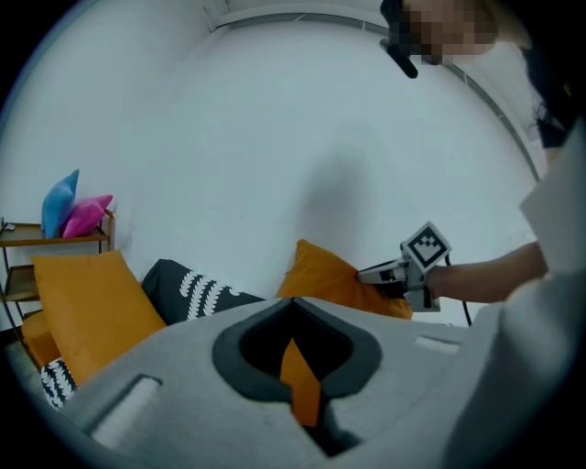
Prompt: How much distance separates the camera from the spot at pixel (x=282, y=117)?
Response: In camera coordinates, the spot at pixel (x=282, y=117) has a depth of 459 millimeters.

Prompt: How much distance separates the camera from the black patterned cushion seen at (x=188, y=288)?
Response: In camera coordinates, the black patterned cushion seen at (x=188, y=288) has a depth of 436 millimeters.

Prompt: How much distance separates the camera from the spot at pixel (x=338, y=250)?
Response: In camera coordinates, the spot at pixel (x=338, y=250) has a depth of 456 millimeters.

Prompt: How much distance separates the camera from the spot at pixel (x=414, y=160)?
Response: In camera coordinates, the spot at pixel (x=414, y=160) has a depth of 419 millimeters.

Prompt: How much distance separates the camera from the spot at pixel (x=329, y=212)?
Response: In camera coordinates, the spot at pixel (x=329, y=212) has a depth of 456 millimeters.

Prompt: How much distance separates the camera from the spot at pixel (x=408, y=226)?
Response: In camera coordinates, the spot at pixel (x=408, y=226) has a depth of 430 millimeters.

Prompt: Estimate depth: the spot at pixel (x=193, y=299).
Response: The range from the camera to the spot at pixel (x=193, y=299) is 424 millimeters.

